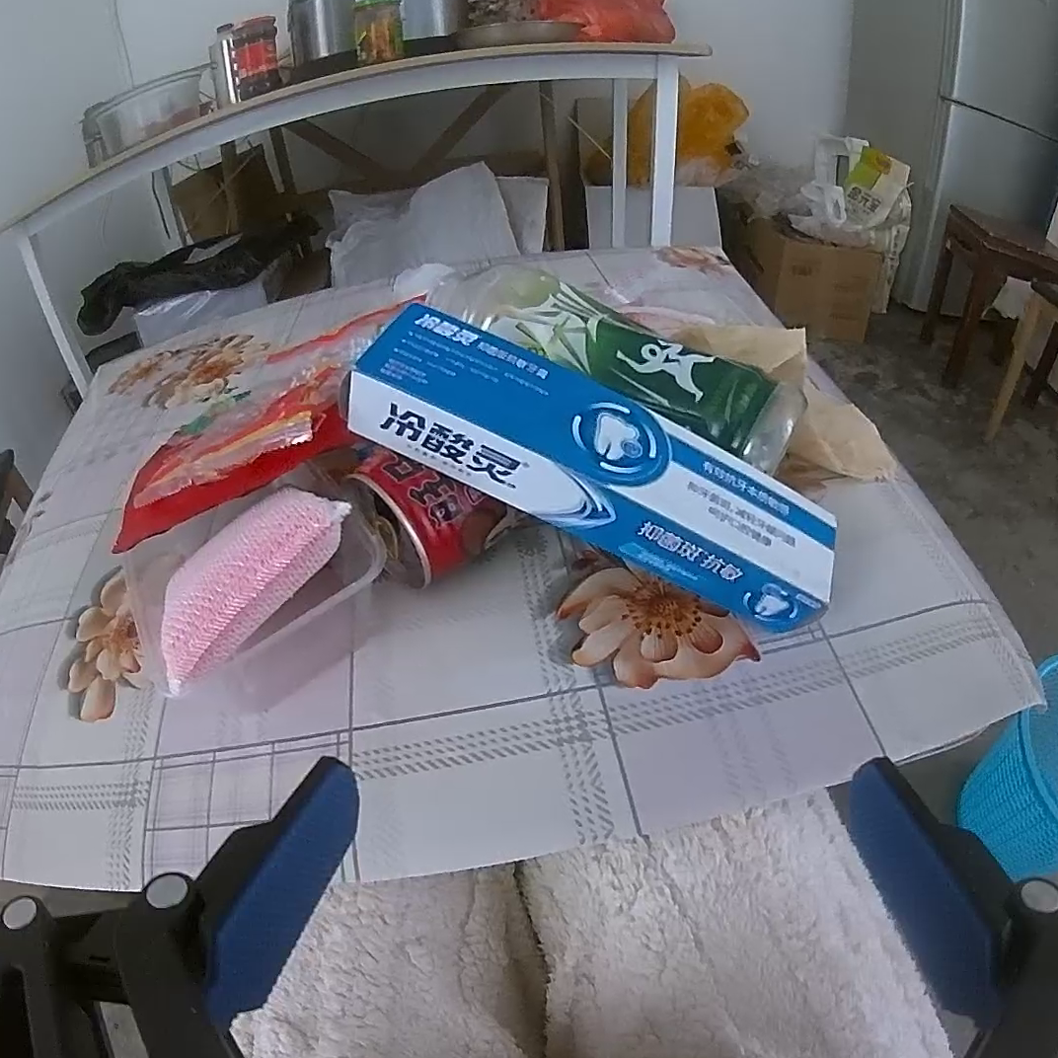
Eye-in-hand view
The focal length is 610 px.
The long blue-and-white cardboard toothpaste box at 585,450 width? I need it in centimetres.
About 5.7cm
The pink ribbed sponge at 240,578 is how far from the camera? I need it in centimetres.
About 17.7cm
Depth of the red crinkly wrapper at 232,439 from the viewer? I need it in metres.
About 0.212m
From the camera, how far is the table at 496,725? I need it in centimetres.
About 22.1cm
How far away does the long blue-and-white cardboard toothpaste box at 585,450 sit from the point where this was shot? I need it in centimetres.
About 20.9cm
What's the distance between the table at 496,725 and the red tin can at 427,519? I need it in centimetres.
About 8.2cm
